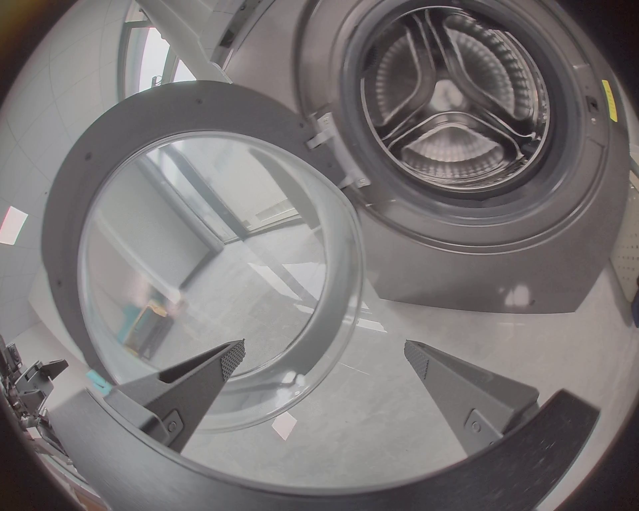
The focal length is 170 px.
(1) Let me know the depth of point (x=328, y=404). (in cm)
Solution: 40.2 cm.
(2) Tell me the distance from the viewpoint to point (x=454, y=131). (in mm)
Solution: 322 mm.
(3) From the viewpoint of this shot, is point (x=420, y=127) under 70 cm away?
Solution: Yep.
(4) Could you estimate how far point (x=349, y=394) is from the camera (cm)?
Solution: 39.7 cm.
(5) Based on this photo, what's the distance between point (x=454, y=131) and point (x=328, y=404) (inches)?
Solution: 32.5 in.
